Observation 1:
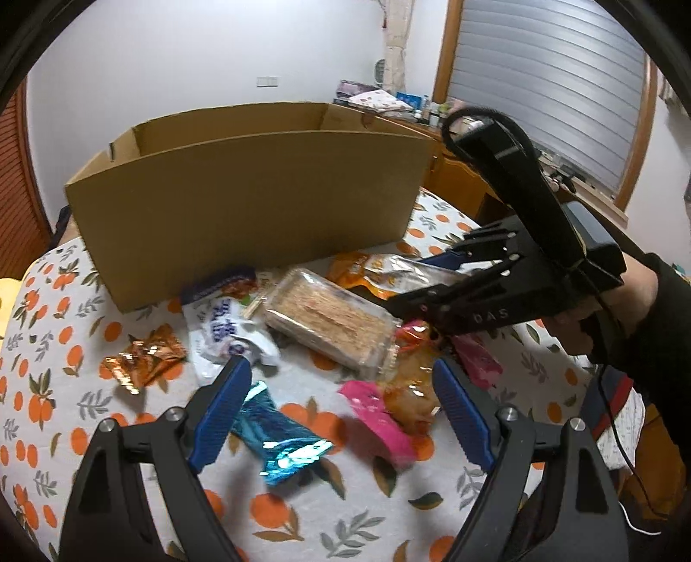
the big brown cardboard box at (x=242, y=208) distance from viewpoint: 17.3 cm
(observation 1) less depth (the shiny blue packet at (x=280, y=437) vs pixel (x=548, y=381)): the shiny blue packet at (x=280, y=437)
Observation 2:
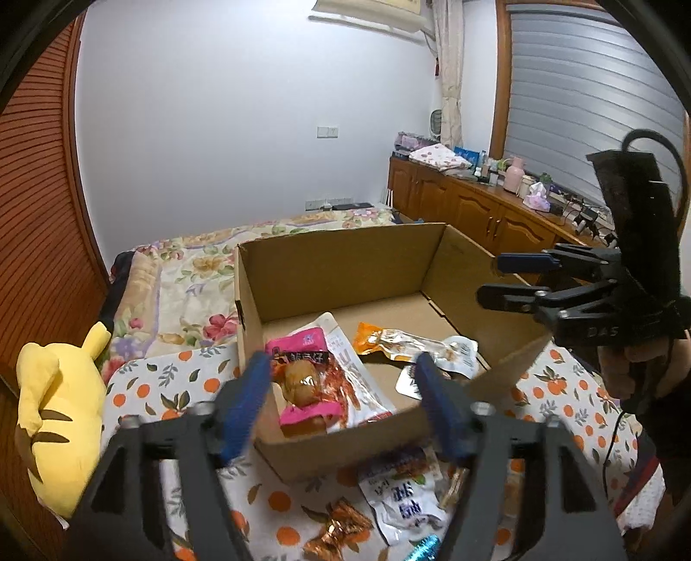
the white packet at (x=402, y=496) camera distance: 17.1 cm
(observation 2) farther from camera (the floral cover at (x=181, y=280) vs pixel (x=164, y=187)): pixel (x=164, y=187)
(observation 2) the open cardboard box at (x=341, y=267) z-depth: 35.6 cm
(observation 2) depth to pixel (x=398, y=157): 200.0 cm
